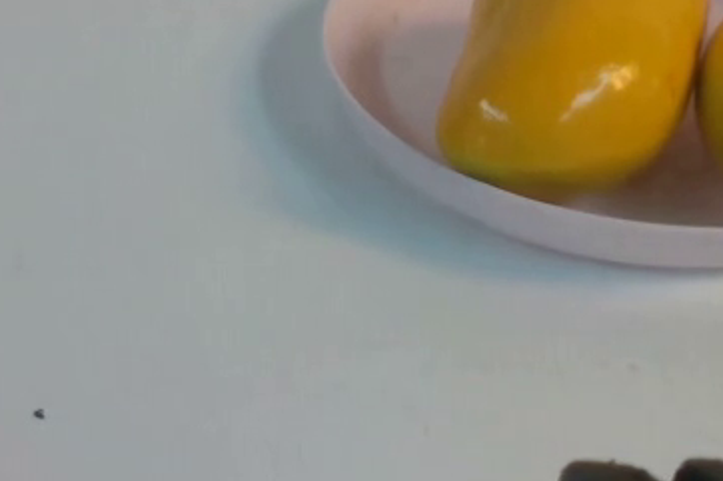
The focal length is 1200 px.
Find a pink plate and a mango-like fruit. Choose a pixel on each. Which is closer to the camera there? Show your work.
Pink plate: pixel (398, 12), depth ≈ 41.0 cm
Mango-like fruit: pixel (570, 82), depth ≈ 30.7 cm
Compare the depths: 30.7 < 41.0
Answer: mango-like fruit
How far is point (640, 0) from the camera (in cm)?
31.9
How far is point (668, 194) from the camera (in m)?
0.34
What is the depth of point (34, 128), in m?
0.38
